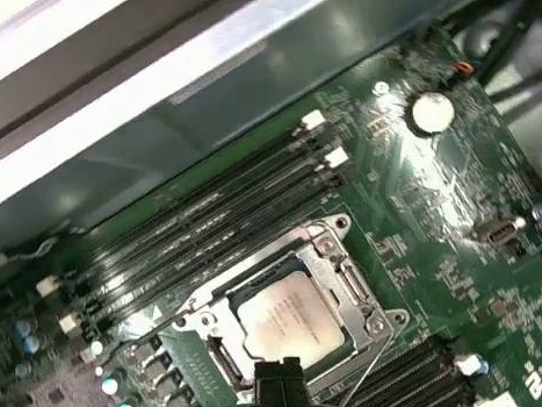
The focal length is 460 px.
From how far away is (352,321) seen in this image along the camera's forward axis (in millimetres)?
224

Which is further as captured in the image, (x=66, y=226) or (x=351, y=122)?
(x=351, y=122)

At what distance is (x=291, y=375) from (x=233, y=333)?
84mm

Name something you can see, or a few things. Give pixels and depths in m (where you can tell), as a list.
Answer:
- cpu cover [354,294]: 0.226 m
- thin wire locking lever [377,359]

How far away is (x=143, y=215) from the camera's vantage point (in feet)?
0.748

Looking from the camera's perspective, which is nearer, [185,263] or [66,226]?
[66,226]

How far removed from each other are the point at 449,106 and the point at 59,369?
0.234 metres

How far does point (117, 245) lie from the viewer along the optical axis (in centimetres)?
22.7

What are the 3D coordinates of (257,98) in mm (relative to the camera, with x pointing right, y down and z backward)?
(-6, -41, -181)

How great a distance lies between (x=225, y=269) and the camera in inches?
9.01

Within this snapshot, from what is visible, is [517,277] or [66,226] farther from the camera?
[517,277]

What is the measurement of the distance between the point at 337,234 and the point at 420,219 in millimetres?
43

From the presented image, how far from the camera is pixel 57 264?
22.7 centimetres

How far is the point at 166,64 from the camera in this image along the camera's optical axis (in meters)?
0.080

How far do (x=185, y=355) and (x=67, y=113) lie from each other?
0.575 feet

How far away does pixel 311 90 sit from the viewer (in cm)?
22.7

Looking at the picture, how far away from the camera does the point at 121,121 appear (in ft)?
0.264

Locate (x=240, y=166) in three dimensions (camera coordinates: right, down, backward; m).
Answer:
(-0.015, -0.018, -0.228)
